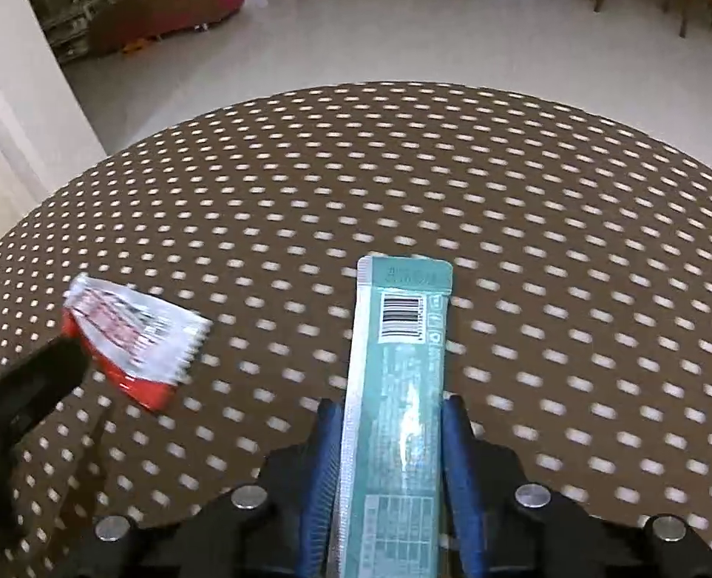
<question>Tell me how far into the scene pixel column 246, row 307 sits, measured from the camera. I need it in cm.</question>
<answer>16.0 centimetres</answer>
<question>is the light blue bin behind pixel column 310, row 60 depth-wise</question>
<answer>can't see any light blue bin</answer>
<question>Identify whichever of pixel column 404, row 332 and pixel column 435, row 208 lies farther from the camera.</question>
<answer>pixel column 435, row 208</answer>
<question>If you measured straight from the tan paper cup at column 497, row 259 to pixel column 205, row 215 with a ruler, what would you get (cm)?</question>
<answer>not found</answer>
